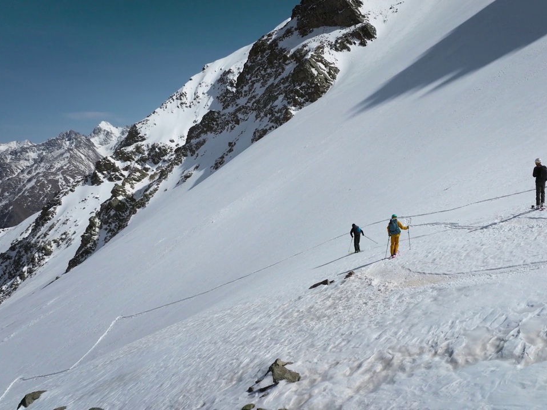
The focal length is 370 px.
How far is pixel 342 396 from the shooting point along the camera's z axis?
6.26m

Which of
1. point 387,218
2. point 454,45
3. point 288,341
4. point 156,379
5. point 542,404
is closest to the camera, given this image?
point 542,404

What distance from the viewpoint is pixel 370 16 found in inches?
2871

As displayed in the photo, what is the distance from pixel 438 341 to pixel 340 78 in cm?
6119

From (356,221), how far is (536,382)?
14158 mm

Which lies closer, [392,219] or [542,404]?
[542,404]

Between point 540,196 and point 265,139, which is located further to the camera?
point 265,139

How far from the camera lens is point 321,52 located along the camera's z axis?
67.7 metres

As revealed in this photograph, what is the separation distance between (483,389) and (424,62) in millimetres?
44015

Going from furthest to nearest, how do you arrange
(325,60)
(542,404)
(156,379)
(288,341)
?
1. (325,60)
2. (156,379)
3. (288,341)
4. (542,404)

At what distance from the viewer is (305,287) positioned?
493 inches

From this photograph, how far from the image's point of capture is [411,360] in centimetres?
614

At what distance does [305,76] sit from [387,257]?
185 ft

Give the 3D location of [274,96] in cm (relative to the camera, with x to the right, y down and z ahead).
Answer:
(49, -2183, 7389)

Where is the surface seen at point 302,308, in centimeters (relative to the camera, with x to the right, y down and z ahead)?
(90, 307, 1082)

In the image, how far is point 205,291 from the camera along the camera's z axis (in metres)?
19.6

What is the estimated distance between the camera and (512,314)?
5843 millimetres

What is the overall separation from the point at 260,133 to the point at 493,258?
64509 millimetres

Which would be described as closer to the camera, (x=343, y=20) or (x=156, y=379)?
(x=156, y=379)

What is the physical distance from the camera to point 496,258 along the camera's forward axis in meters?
8.36

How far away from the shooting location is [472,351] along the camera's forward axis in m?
5.57

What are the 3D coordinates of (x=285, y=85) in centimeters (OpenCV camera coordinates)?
(249, -2354, 7226)

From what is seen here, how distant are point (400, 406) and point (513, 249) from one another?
5311 mm
